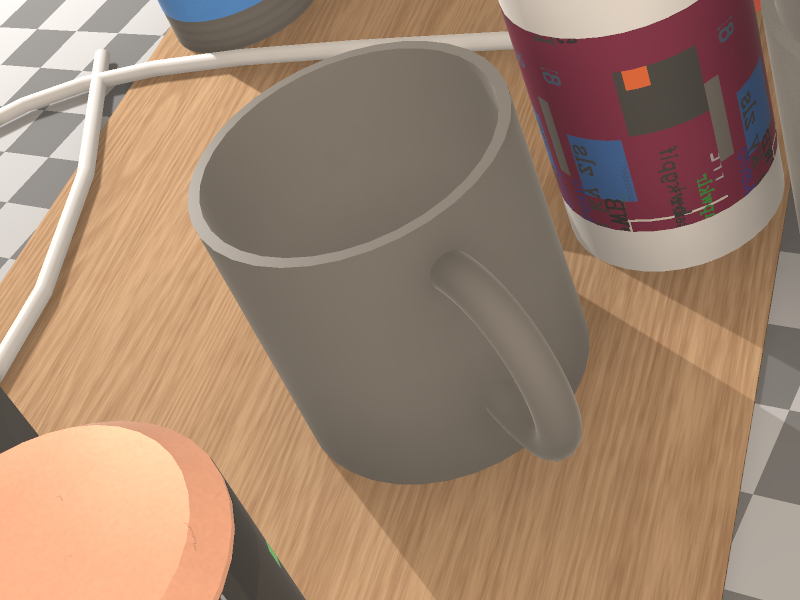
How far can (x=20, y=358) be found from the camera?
1.409ft

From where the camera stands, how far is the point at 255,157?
345 millimetres

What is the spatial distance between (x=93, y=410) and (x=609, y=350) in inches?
6.09

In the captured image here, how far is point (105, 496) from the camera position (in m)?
0.18

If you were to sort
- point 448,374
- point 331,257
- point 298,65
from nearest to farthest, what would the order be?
point 331,257
point 448,374
point 298,65

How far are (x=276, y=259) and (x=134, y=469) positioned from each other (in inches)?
4.65

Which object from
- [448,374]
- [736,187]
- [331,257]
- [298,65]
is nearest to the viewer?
[331,257]

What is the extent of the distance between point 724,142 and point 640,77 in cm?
3.3

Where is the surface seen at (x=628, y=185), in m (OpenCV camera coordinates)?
(0.058, -0.029, 0.345)

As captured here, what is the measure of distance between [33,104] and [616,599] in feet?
1.12

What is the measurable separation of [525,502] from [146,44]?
0.31 metres

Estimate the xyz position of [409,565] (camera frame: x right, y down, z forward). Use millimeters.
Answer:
(2, 63, 322)

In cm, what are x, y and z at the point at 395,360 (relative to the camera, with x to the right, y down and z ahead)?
(-0.1, 1.4, 30.7)

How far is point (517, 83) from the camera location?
0.45m

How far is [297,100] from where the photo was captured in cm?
34.7

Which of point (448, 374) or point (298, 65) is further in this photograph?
point (298, 65)

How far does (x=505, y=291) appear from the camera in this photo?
28.0 centimetres

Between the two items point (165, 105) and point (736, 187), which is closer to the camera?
point (736, 187)

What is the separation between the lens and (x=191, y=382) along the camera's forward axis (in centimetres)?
39.5

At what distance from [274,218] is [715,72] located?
11.8cm

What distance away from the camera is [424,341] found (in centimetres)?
30.5

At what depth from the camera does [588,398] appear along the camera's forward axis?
0.34 metres
